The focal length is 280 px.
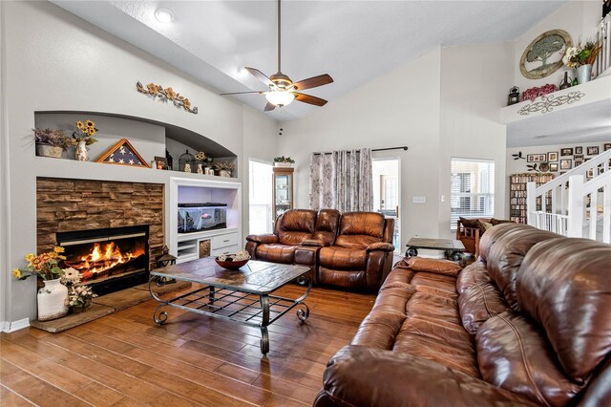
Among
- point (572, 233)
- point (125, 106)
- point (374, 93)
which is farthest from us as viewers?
point (374, 93)

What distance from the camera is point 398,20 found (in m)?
4.11

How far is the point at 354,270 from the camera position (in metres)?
3.66

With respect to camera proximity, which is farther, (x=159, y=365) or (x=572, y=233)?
(x=572, y=233)

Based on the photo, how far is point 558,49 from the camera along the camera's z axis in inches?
201

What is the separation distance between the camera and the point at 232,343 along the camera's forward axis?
7.70 ft

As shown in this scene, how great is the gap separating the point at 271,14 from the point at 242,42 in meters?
0.59

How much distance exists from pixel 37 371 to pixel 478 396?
2.70m

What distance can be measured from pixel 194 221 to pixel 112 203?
1448mm

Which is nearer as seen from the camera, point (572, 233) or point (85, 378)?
point (85, 378)

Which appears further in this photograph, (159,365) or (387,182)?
(387,182)

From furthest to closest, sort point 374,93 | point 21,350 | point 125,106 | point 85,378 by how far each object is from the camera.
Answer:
point 374,93 > point 125,106 > point 21,350 > point 85,378

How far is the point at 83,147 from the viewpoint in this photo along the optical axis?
10.5ft

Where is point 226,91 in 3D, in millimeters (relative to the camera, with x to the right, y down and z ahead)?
(-1397, -1990, 5047)

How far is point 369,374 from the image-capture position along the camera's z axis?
894mm

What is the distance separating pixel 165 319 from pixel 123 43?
3.28 metres

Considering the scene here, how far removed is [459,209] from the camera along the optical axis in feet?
18.8

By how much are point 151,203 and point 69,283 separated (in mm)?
1344

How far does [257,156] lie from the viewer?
20.1 ft

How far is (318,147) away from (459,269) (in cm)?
441

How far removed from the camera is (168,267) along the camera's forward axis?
2.82 meters

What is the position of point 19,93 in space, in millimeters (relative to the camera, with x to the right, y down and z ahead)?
(-2609, -1006, 2596)

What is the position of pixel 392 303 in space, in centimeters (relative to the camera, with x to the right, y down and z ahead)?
(60, 68, 194)
